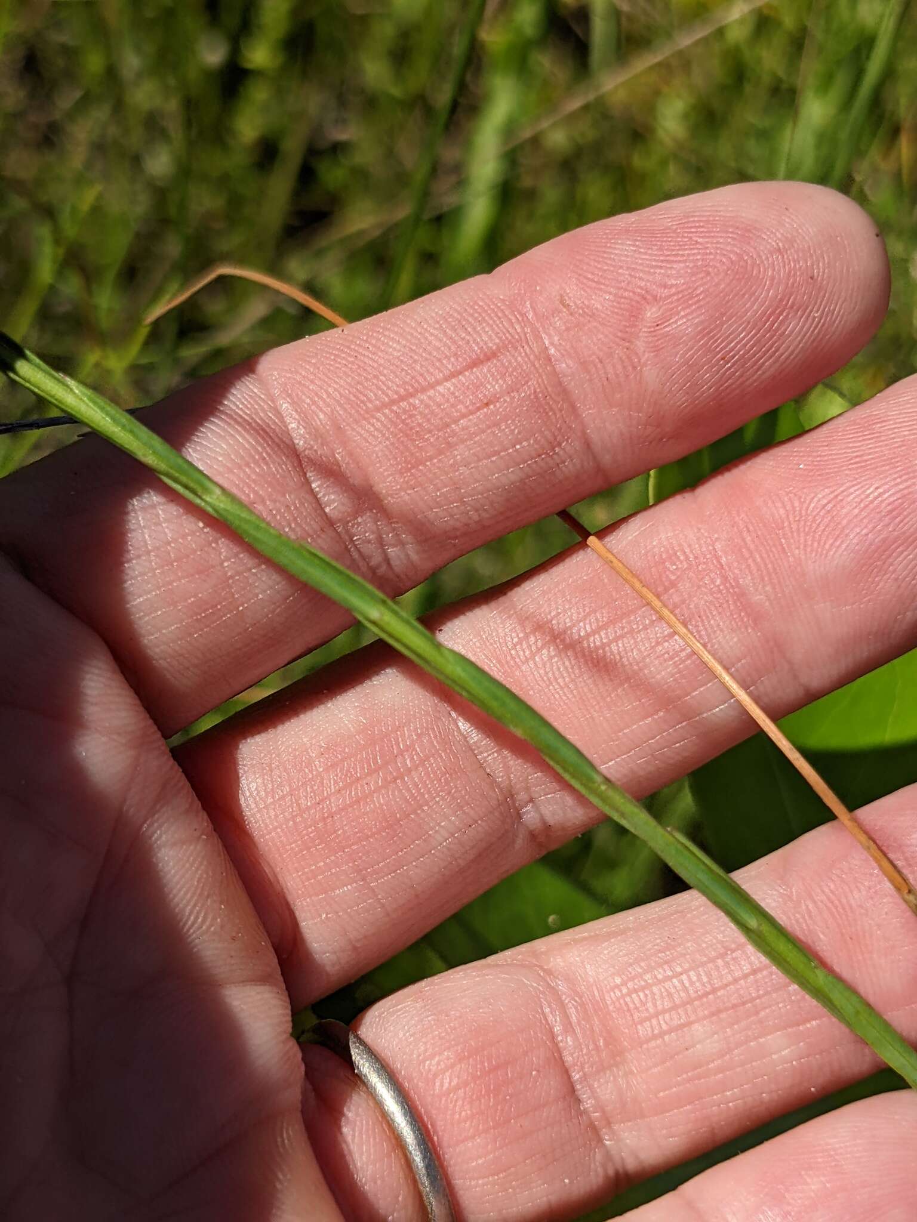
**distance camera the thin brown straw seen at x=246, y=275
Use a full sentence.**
From the lens, the thin brown straw seen at x=246, y=275 is about 16.5 cm away.

